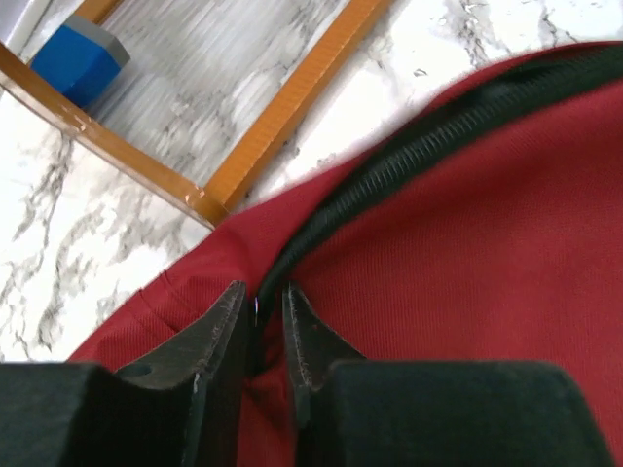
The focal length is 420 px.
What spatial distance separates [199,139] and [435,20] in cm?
16.6

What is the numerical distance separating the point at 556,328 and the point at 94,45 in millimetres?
281

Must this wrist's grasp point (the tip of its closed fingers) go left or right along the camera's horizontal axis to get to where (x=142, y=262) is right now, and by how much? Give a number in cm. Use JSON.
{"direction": "left", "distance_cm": 8.1}

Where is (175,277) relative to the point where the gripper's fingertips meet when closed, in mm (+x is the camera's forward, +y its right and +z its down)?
(15, -37, -3)

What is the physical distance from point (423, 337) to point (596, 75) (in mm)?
107

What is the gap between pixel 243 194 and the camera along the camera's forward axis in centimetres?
22.5

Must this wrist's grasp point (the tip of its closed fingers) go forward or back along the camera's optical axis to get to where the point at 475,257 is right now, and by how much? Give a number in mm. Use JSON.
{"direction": "forward", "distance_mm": 26}

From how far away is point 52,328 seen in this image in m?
0.23

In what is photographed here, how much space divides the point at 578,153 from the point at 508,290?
2.28 inches

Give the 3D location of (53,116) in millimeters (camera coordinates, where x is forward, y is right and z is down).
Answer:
(218, -139, -63)

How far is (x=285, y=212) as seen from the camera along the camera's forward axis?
0.15 meters

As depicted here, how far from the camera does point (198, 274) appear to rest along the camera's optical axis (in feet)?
0.53

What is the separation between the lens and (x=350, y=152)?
24.6 centimetres

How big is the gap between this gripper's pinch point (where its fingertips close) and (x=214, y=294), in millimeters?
24

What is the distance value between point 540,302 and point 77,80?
0.27 metres

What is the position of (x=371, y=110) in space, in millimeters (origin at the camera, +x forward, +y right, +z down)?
(253, 35, -73)

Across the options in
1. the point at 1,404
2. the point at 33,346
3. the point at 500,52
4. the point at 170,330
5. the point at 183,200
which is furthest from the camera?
the point at 500,52

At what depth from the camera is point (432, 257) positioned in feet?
0.57

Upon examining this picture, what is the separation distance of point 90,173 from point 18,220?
2.18 inches

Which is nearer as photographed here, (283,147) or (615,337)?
(615,337)

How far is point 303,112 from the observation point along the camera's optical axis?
0.770ft

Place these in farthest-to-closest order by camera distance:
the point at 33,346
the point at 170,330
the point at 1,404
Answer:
the point at 33,346, the point at 170,330, the point at 1,404

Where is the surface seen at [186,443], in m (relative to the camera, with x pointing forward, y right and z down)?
(0.057, -0.018, 0.029)

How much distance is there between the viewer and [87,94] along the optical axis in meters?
0.25

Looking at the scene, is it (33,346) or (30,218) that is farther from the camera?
(30,218)

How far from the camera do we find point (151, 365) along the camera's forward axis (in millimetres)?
75
